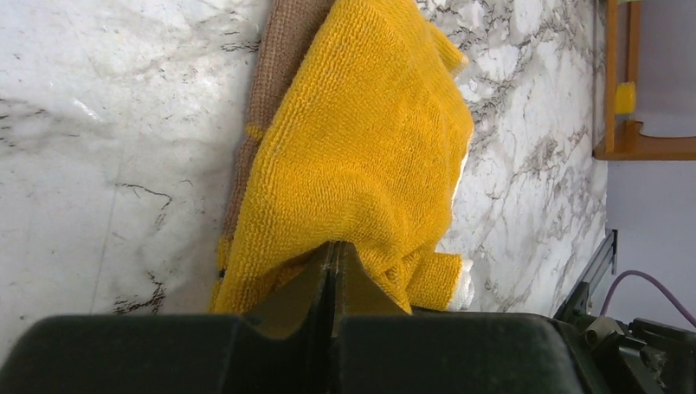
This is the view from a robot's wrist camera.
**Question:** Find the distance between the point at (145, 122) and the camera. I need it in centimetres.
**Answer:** roughly 10.7 centimetres

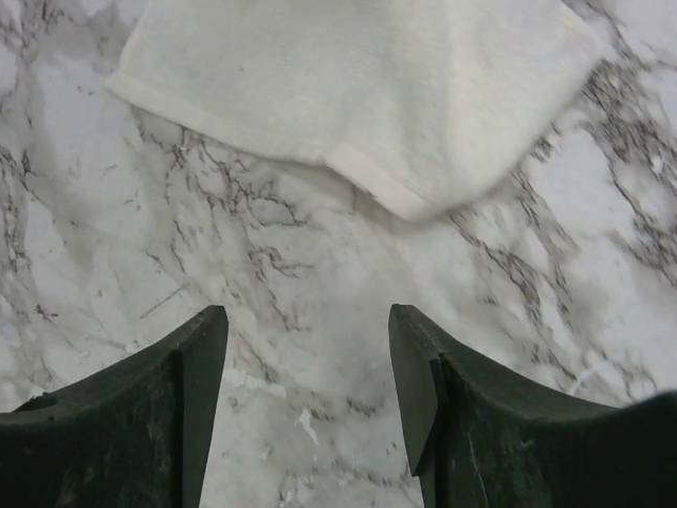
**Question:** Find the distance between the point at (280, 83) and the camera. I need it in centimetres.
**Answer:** roughly 25.7 centimetres

